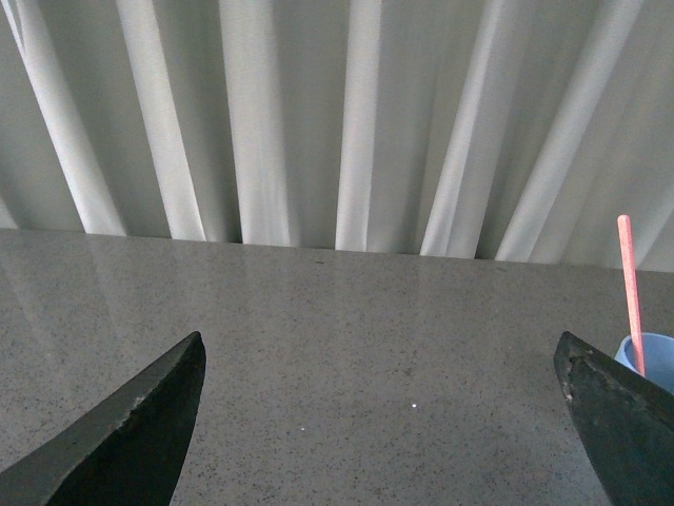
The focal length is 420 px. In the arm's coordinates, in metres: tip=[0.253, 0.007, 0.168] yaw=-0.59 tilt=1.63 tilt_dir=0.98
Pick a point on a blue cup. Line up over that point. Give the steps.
Blue cup: at (658, 347)
Going straight down, the gripper lands: below the picture
Offset right in the picture ≈ 0.286 m
Offset up in the picture ≈ 0.215 m
Picture right, in the arm's axes = (cos(yaw), sin(yaw)) = (cos(-0.59), sin(-0.59)) = (0.831, -0.556)
Picture up, in the arm's axes = (-sin(yaw), cos(yaw)) = (0.556, 0.831)
Move = offset right × picture right + offset up × picture up = 0.286 × (0.831, -0.556) + 0.215 × (0.556, 0.831) = (0.357, 0.020) m
New position = tip + move = (0.253, 0.007) + (0.357, 0.020) = (0.610, 0.027) m
Distance to move = √(0.357² + 0.020²) = 0.358 m
Already lined up (within 0.02 m)? 0.358 ≥ 0.02, so no
